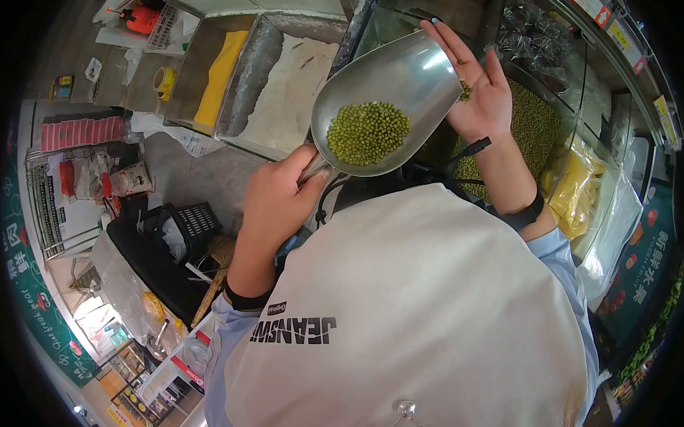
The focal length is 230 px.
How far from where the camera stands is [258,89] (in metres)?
0.621

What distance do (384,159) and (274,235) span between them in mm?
149

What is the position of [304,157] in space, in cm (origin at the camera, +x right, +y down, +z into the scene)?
(-3.7, -5.5, 21.6)

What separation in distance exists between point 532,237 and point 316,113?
0.292 m

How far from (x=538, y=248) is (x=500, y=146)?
0.133 metres

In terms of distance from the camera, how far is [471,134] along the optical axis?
202 millimetres

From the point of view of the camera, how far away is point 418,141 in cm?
23.0

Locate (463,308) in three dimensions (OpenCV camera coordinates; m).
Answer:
(0.084, 0.067, 0.132)

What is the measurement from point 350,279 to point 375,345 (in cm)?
5.0

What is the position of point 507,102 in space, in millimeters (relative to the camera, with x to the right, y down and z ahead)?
(176, -115, 170)

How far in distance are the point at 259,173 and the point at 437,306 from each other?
0.628ft

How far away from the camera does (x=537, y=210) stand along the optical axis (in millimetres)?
196

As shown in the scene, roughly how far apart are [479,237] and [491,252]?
0.015m

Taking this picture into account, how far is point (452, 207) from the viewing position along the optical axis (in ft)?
0.577

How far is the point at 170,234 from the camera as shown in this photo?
130.5 centimetres

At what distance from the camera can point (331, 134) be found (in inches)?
9.73

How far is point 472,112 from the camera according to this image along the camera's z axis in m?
0.195

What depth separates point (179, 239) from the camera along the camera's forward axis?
130.4 cm
